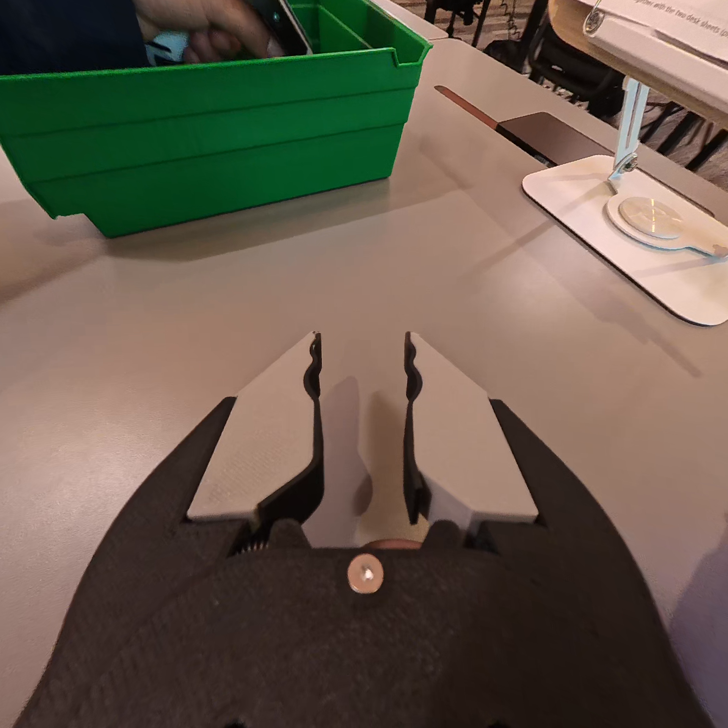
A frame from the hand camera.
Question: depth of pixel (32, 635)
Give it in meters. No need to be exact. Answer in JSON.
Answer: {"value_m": 0.13}

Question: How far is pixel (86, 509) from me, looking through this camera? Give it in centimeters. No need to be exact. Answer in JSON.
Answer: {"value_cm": 15}

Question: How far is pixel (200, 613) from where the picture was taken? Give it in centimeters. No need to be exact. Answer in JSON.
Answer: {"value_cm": 5}

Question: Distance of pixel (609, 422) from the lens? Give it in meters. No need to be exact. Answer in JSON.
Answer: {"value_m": 0.20}

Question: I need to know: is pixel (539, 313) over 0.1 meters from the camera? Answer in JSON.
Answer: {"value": true}

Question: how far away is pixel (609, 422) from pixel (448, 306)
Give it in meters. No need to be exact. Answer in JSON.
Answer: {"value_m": 0.13}

